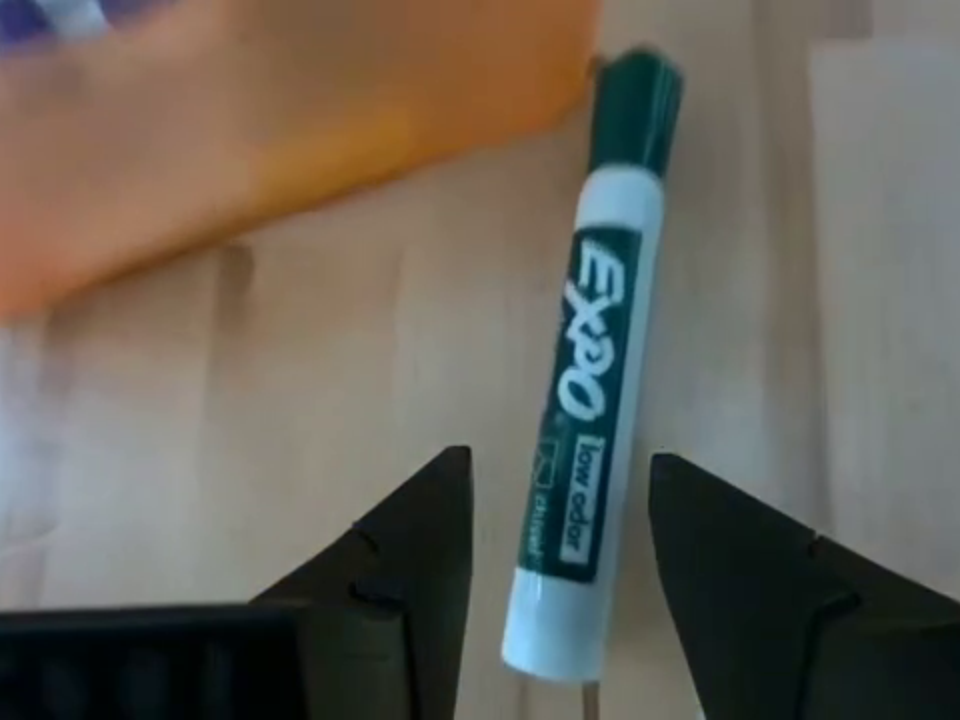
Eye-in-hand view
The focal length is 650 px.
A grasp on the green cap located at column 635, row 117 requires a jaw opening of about 0.017 meters.
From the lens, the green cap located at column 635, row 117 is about 0.128 meters away.
